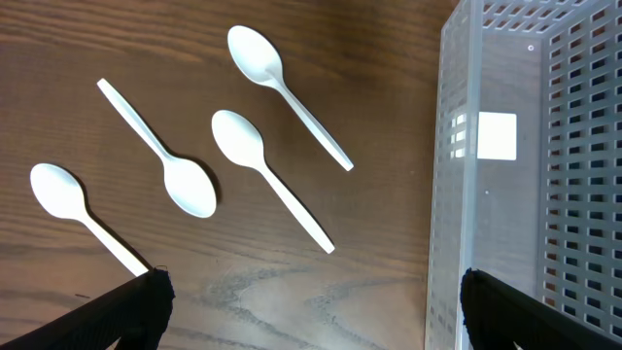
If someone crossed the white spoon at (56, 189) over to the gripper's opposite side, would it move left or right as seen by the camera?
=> Right
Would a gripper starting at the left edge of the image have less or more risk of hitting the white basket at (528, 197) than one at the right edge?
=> Less
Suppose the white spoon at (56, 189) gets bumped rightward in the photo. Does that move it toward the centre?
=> Yes
